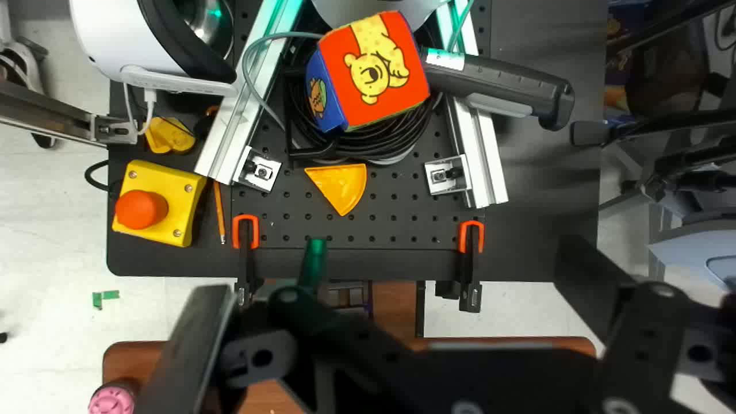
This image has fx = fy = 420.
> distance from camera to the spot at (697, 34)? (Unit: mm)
902 mm
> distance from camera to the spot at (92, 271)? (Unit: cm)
116.8 cm
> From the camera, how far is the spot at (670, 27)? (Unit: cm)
75.3 cm
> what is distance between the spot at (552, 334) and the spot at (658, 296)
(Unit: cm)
131.1 cm
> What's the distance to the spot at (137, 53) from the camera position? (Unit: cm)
34.9 cm
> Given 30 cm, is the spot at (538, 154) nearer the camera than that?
No
